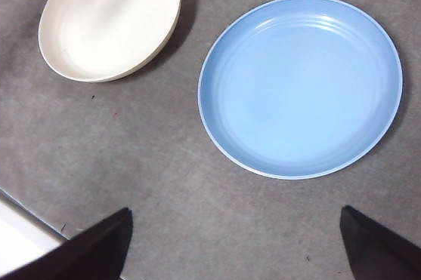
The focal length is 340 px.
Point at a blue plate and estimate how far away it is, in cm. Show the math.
Location: (299, 85)
Edges: (197, 87), (402, 87)
Size in pixels = 402 − 197 = 205 px
Physical size ≈ 20.0 cm
Depth = focal length × physical size / size in pixels = 340 × 20.0 / 205 = 33.2 cm
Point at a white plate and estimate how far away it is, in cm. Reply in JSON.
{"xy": [109, 17], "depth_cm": 44.7}
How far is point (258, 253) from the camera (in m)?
0.322
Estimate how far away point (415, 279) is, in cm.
7.9
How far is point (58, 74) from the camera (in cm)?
45.6
